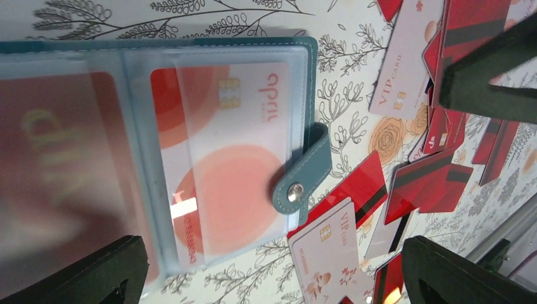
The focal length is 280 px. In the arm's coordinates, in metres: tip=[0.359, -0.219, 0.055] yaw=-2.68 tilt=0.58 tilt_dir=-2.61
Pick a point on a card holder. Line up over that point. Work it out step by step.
Card holder: pixel (217, 164)
Going straight down, the gripper lands at: (233, 205)
Error right in the picture: about -0.005 m
Error up in the picture: about 0.021 m
Picture right, in the arm's axes = (cos(yaw), sin(yaw)) = (cos(-2.68), sin(-2.68)) = (-0.895, -0.445)
Picture up, in the arm's axes = (-sin(yaw), cos(yaw)) = (0.445, -0.895)
Move = error right * picture right + error up * picture up = -0.005 * (-0.895, -0.445) + 0.021 * (0.445, -0.895) = (0.014, -0.017) m
Target = tip + move = (0.359, -0.219) + (0.014, -0.017) = (0.373, -0.236) m
Length of the move = sqrt(0.014^2 + (-0.017)^2) = 0.022 m
Lined up to begin with (within 0.02 m)? 0.022 >= 0.02, so no
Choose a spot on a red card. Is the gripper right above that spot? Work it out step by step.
Red card: pixel (362, 186)
Going straight down, the gripper lands at: (233, 205)
Error right in the picture: about 0.103 m
Error up in the picture: about -0.030 m, after correcting for the viewing angle (in raw pixels, the point is above the landing spot)
Picture right, in the arm's axes = (cos(yaw), sin(yaw)) = (cos(-2.68), sin(-2.68)) = (-0.895, -0.445)
Picture up, in the arm's axes = (-sin(yaw), cos(yaw)) = (0.445, -0.895)
Move = error right * picture right + error up * picture up = 0.103 * (-0.895, -0.445) + (-0.030) * (0.445, -0.895) = (-0.106, -0.019) m
Target = tip + move = (0.359, -0.219) + (-0.106, -0.019) = (0.253, -0.238) m
Length of the move = sqrt((-0.106)^2 + (-0.019)^2) = 0.108 m
Lined up (within 0.02 m)? 0.108 >= 0.02, so no
